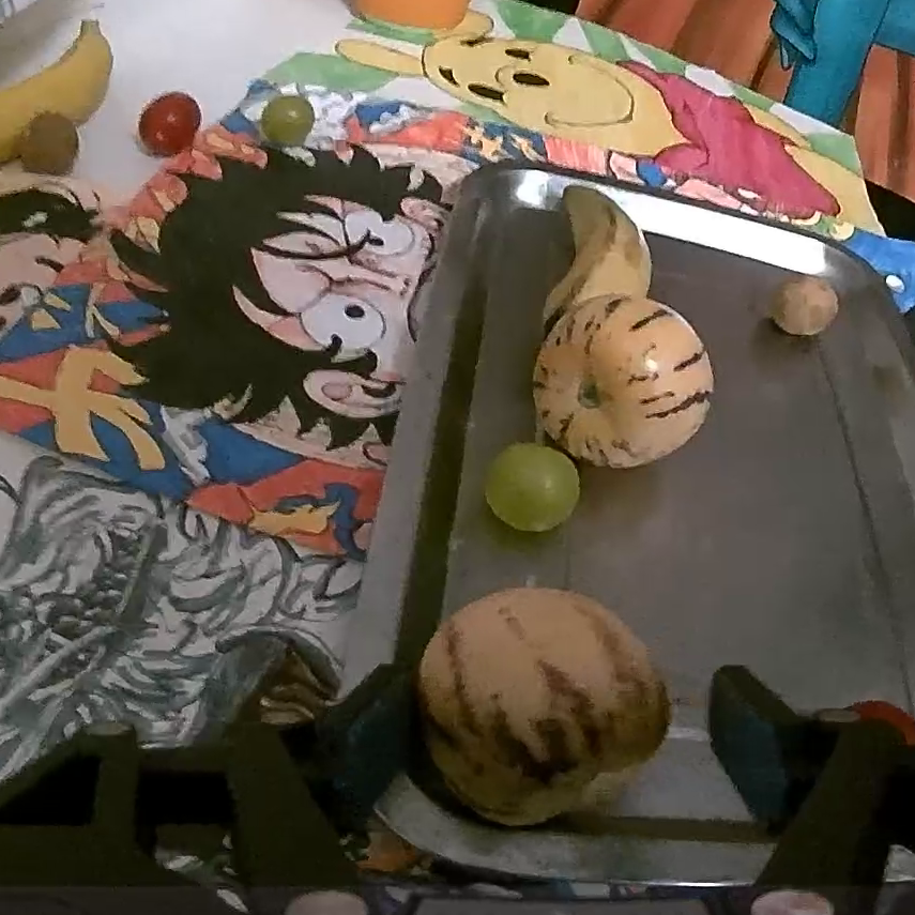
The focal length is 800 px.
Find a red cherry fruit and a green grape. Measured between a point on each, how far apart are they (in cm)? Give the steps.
Red cherry fruit: pixel (168, 121), depth ≈ 28.1 cm
Green grape: pixel (531, 478), depth ≈ 21.1 cm
Gap in the image plane ≈ 21.9 cm
Depth gap = 28.1 - 21.1 = 7.0 cm
Straight-line distance = sqrt(gap in the image plane^2 + depth gap^2) = sqrt(21.9^2 + 7.0^2) = 23.0 cm
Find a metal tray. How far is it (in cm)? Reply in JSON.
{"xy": [805, 542], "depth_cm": 25.0}
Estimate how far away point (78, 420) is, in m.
0.195
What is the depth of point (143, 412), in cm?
20.4
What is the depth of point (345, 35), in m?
0.426
